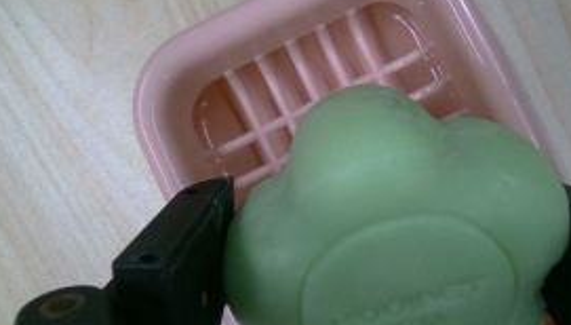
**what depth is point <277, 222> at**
7cm.

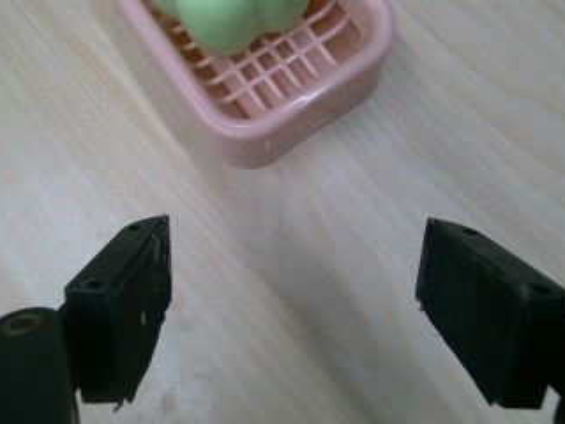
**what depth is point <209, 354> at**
16cm.

